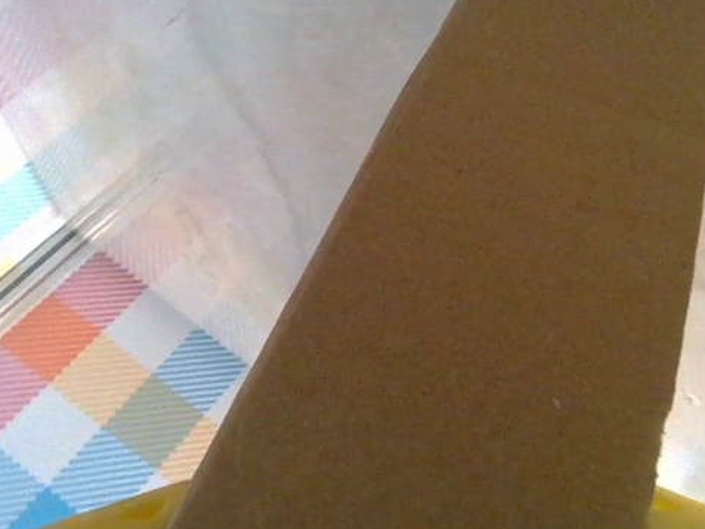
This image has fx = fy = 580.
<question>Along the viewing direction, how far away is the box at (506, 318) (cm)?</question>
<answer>approximately 7.7 centimeters</answer>
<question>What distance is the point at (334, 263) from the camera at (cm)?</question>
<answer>approximately 8.0 centimeters</answer>
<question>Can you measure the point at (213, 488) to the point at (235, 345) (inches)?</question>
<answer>approximately 24.9 inches</answer>
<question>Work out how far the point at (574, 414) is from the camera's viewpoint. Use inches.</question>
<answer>approximately 2.8 inches</answer>
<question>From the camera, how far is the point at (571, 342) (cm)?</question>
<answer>approximately 7.6 centimeters</answer>
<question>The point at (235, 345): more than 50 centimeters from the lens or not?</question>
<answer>yes</answer>
